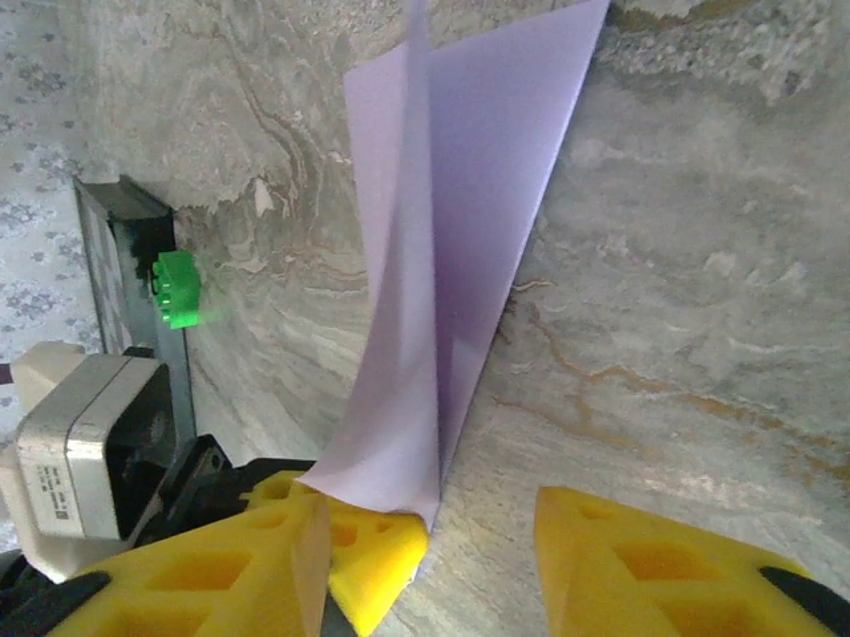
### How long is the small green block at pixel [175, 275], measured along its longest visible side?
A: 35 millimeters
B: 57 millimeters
B

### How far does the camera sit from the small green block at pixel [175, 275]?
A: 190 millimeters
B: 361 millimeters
B

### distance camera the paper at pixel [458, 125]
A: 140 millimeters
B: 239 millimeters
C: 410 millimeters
A

